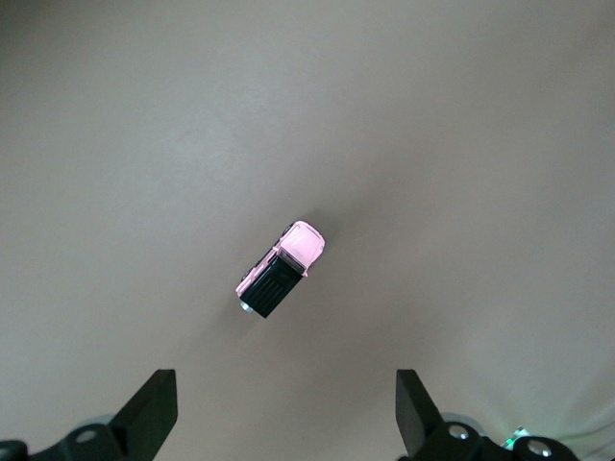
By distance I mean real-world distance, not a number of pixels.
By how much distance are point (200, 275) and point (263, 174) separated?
15.4 centimetres

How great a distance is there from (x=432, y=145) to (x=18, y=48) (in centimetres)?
50.1

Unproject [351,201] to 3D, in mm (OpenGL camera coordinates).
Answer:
(54, 44, -494)

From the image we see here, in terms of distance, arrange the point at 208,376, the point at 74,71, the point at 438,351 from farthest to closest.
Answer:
the point at 438,351 → the point at 208,376 → the point at 74,71

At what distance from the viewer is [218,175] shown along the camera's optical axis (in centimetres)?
46.3

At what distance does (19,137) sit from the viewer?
1.390 ft

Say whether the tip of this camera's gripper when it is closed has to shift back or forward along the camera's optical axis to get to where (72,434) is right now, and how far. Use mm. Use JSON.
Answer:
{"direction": "back", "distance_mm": 60}

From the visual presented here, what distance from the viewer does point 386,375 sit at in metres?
0.543

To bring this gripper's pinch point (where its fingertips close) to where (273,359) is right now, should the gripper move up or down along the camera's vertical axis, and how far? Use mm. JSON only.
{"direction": "down", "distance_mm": 111}

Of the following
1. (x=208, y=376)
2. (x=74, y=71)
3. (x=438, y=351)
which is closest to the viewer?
(x=74, y=71)

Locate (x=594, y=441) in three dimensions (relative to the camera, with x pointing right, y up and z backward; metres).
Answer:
(0.475, -0.346, -0.621)

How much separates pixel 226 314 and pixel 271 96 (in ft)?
0.938

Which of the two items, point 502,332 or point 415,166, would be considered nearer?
point 415,166

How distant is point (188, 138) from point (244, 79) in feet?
0.324

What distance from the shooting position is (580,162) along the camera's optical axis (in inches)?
20.98

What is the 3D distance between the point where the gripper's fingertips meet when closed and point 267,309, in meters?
0.295

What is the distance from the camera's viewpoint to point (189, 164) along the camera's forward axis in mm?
456

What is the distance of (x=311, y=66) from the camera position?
45.8 cm

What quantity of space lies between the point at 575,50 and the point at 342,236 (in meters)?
0.407

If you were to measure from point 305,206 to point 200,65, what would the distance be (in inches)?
8.31

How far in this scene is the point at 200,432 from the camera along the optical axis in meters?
0.515

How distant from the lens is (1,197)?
431mm

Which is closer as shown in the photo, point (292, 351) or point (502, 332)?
point (292, 351)

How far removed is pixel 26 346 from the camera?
0.462m

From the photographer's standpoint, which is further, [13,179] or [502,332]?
[502,332]

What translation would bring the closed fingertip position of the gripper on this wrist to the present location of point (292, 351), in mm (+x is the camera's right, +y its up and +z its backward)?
(-14, -101, -352)

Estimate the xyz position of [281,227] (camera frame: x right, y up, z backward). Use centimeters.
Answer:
(-3.8, 1.0, -48.7)
